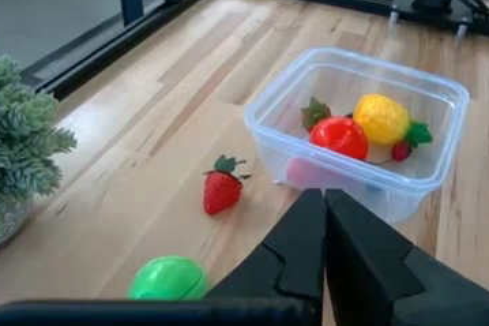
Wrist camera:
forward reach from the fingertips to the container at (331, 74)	14.9 inches
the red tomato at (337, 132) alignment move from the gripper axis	Right: 1.2 inches, down: 3.0 inches
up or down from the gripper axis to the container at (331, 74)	Down
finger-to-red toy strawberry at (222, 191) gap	10.3 inches
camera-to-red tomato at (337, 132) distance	15.4 inches
